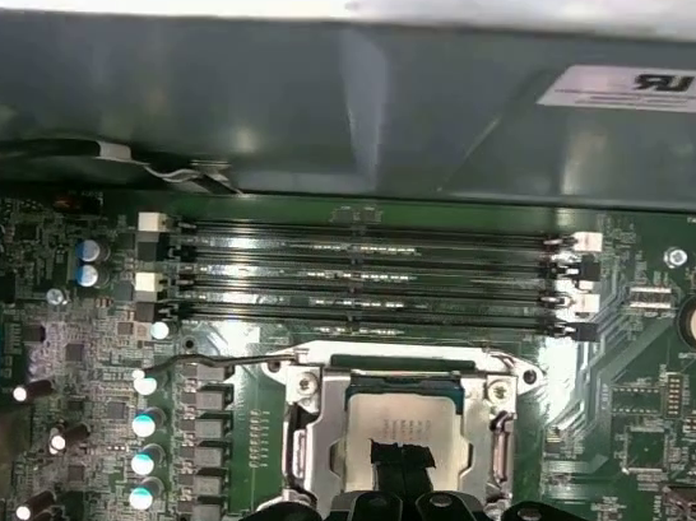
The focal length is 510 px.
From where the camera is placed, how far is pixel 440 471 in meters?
0.179

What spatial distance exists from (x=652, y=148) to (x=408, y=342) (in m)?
0.105

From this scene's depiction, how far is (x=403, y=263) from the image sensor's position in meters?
0.186

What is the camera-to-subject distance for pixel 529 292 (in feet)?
0.600

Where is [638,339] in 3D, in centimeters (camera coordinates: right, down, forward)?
(10.9, 3.0, 18.4)

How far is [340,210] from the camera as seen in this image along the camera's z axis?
188 mm

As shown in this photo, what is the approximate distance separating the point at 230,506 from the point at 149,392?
0.172 feet

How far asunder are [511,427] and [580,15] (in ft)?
0.499

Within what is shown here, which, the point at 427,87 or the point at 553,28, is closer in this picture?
the point at 553,28

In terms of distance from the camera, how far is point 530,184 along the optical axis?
15.6cm

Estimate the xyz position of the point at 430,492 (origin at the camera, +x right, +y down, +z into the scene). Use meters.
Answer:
(0.020, 0.055, 0.118)

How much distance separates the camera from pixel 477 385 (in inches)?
7.07

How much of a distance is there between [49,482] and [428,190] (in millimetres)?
179

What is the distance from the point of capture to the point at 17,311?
19.4 cm

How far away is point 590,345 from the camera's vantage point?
18.5cm

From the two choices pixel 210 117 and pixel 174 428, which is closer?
pixel 210 117
